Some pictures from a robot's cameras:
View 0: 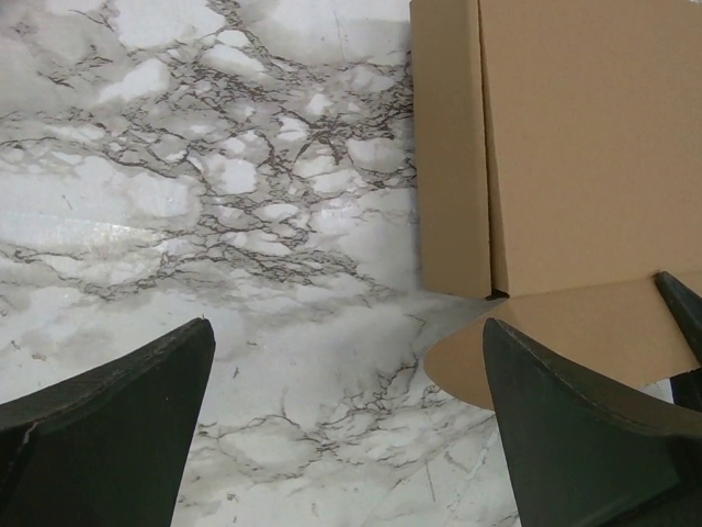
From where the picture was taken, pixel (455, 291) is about eleven inches away.
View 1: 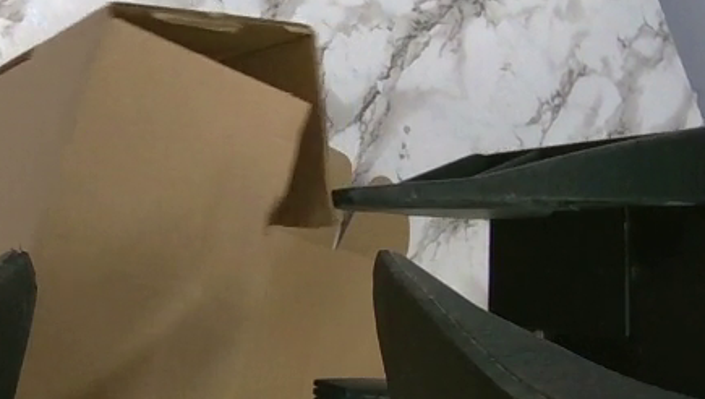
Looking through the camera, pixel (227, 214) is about seven inches away.
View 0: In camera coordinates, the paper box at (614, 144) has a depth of eleven inches.
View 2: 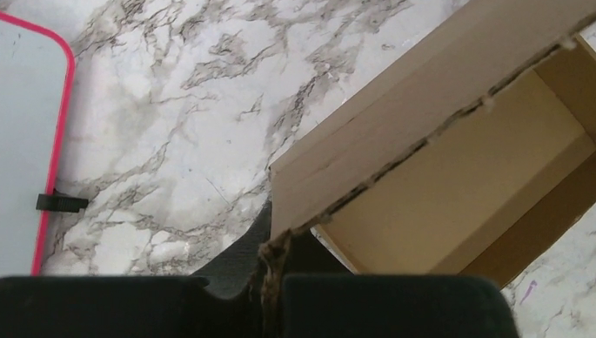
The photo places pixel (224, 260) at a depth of three inches.
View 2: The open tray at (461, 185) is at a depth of fourteen inches.
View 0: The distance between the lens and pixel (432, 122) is eleven inches.
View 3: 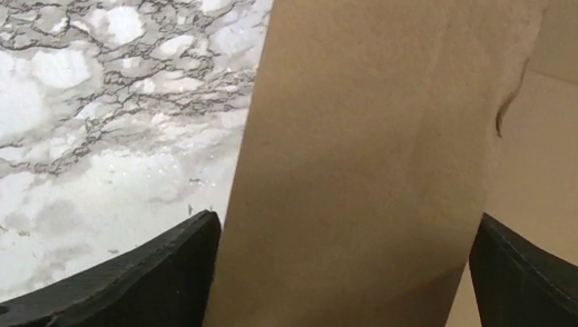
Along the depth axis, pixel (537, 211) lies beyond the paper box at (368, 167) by seven inches.
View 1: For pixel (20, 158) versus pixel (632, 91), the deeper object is pixel (632, 91).
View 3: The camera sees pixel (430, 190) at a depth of four inches.
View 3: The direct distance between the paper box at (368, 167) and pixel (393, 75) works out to one inch.
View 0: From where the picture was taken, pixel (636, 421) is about three inches away.
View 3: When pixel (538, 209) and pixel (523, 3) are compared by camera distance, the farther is pixel (538, 209).
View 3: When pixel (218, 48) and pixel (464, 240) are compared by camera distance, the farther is pixel (218, 48).
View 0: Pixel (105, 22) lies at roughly ten inches from the camera.
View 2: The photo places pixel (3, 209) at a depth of twelve inches.
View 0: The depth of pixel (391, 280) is thirteen inches.
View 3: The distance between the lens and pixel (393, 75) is four inches.
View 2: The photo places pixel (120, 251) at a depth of thirteen inches.
